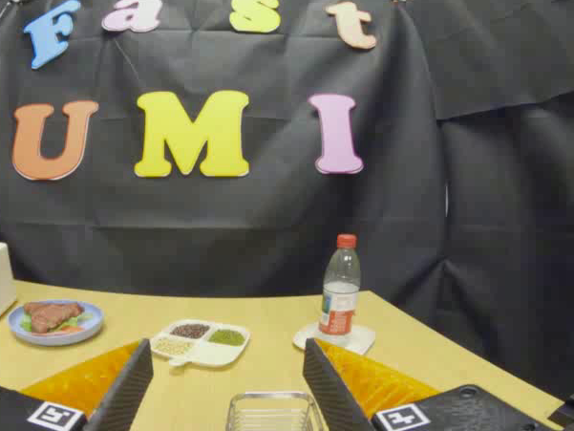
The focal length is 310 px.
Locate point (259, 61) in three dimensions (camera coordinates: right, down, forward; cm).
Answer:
(-7.7, -61.3, 94.6)

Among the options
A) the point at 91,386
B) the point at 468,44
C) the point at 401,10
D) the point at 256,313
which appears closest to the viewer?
the point at 91,386

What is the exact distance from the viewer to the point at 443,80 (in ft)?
3.25

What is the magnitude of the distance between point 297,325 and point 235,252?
1.288 ft

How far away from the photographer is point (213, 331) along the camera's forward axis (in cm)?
52.1

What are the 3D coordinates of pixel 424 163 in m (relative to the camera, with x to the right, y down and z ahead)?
(0.506, -0.206, 1.026)

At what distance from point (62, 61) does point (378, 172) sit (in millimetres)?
1239

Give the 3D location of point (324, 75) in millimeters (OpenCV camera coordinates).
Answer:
(151, -568, 990)

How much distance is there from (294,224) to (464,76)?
2.964 ft

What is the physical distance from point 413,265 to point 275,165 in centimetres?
62.1

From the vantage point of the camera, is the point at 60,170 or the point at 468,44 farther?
the point at 468,44

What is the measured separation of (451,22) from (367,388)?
4.667 feet

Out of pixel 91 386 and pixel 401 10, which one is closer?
pixel 91 386

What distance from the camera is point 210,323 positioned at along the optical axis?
1.834ft

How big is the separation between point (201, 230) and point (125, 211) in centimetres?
24.5

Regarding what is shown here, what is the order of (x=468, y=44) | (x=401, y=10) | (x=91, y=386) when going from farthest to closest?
1. (x=401, y=10)
2. (x=468, y=44)
3. (x=91, y=386)

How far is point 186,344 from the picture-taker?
45.8 centimetres

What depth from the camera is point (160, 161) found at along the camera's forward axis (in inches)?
34.10

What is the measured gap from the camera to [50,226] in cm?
75.8

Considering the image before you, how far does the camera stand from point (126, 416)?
0.265 feet

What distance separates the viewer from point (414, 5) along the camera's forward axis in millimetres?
1048

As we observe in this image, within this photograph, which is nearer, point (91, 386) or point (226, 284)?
point (91, 386)

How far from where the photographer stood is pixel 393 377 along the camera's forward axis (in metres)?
0.10
